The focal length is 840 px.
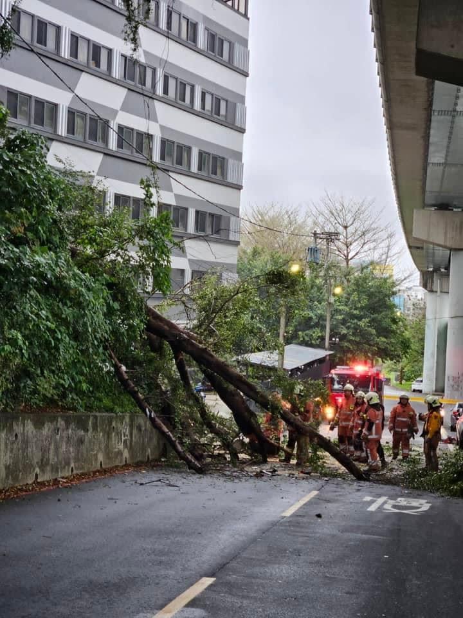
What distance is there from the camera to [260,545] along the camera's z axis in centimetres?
908

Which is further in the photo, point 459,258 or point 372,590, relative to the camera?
point 459,258

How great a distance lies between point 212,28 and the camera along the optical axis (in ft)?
155

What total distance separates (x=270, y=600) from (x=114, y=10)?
3791cm

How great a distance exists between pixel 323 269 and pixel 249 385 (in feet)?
125

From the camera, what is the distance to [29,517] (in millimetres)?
10305

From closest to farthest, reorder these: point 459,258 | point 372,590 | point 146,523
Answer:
point 372,590, point 146,523, point 459,258

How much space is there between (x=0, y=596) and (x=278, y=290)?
14.3 metres

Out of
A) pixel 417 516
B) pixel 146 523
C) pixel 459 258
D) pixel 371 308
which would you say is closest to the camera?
pixel 146 523

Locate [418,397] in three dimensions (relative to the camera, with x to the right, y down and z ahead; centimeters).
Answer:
(1363, 643, 6119)

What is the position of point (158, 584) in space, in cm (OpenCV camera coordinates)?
(-62, 233, 713)

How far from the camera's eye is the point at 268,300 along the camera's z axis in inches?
819

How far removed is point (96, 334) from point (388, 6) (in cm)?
676

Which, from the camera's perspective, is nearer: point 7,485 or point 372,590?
point 372,590

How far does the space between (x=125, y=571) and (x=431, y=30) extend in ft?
25.8

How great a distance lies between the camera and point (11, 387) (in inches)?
531

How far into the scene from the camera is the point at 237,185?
50531mm

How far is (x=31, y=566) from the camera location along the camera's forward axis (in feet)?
25.0

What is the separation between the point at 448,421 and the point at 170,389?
25243 mm

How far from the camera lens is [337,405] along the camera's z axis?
23.8 m

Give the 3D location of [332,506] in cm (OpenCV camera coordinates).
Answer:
(152, 299, 1273)

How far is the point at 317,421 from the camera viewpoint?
719 inches

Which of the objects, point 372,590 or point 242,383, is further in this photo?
point 242,383
